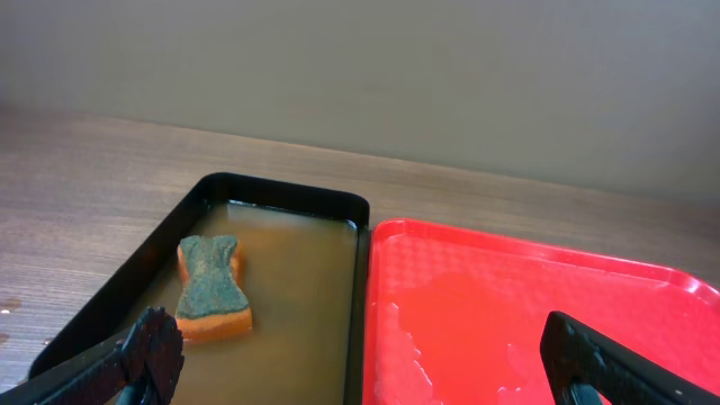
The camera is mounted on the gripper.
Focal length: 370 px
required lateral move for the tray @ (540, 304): right
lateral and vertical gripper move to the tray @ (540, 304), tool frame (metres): right by 0.182, down by 0.182
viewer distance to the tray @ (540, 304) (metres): 0.368
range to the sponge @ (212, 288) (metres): 0.275
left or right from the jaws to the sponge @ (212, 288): left
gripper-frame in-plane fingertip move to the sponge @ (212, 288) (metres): left by 0.112, down by 0.107
